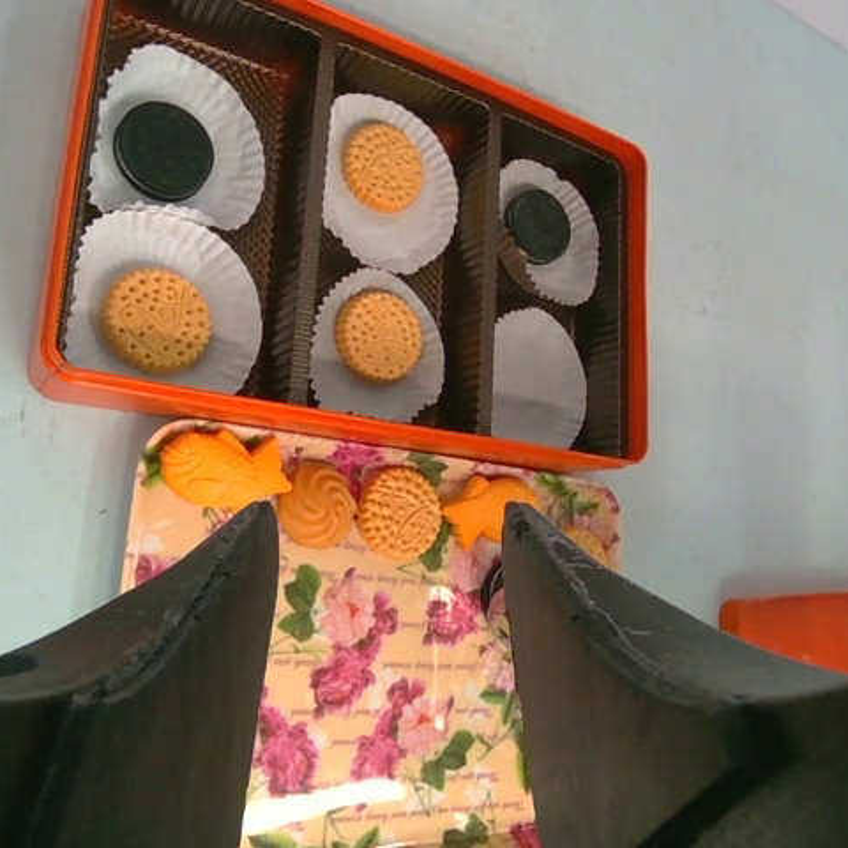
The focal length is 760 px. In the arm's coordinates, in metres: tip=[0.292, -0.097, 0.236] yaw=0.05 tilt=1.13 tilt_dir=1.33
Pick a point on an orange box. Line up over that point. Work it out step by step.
Orange box: at (52, 336)
Going straight down, the gripper lands at: (139, 539)
Gap right in the image ≈ -0.045 m
Gap up in the image ≈ 0.073 m
Image right, in the arm's axes = (cos(yaw), sin(yaw)) = (cos(0.05), sin(0.05)) = (0.999, 0.050)
Image up, in the arm's axes = (-sin(yaw), cos(yaw)) = (-0.050, 0.999)
Move = gap right · image right + gap up · image up = -0.045 · (0.999, 0.050) + 0.073 · (-0.050, 0.999) = (-0.049, 0.071) m
New position = tip + move = (0.292, -0.097) + (-0.049, 0.071) = (0.243, -0.026) m
Length of the move = √((-0.049)² + 0.071²) = 0.086 m
Lined up to begin with (within 0.02 m)? 0.086 ≥ 0.02, so no
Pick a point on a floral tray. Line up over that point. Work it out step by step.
Floral tray: at (384, 689)
Going straight down, the gripper lands at: (139, 539)
Gap right in the image ≈ 0.127 m
Gap up in the image ≈ -0.075 m
Image right, in the arm's axes = (cos(yaw), sin(yaw)) = (cos(0.05), sin(0.05)) = (0.999, 0.050)
Image up, in the arm's axes = (-sin(yaw), cos(yaw)) = (-0.050, 0.999)
Move = gap right · image right + gap up · image up = 0.127 · (0.999, 0.050) + (-0.075) · (-0.050, 0.999) = (0.131, -0.069) m
New position = tip + move = (0.292, -0.097) + (0.131, -0.069) = (0.423, -0.166) m
Length of the move = √(0.131² + (-0.069)²) = 0.148 m
Lined up to begin with (within 0.02 m)? 0.148 ≥ 0.02, so no
